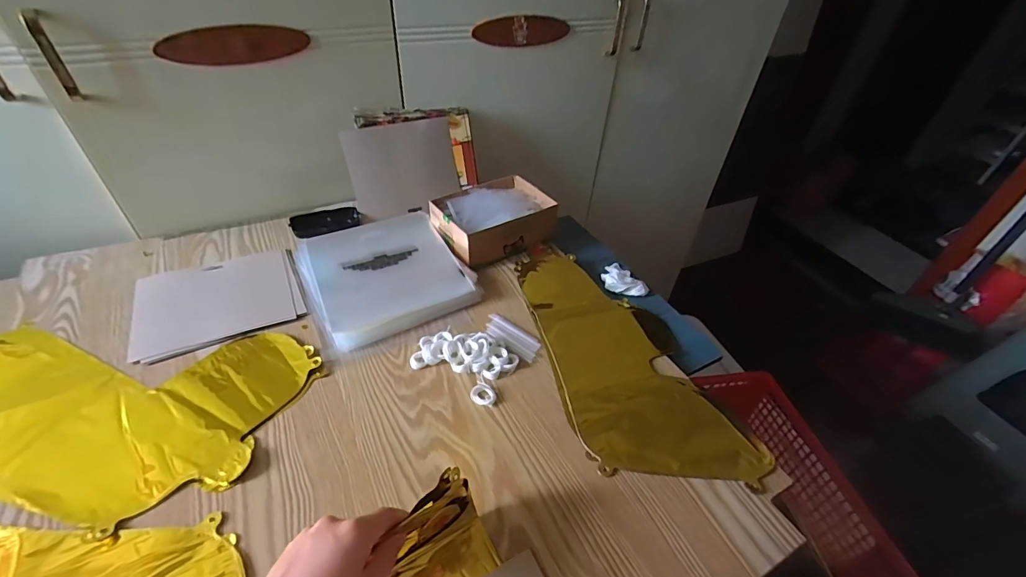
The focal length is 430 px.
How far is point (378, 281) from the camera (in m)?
0.65
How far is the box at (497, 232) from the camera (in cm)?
74.1
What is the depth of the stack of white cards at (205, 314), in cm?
61.6
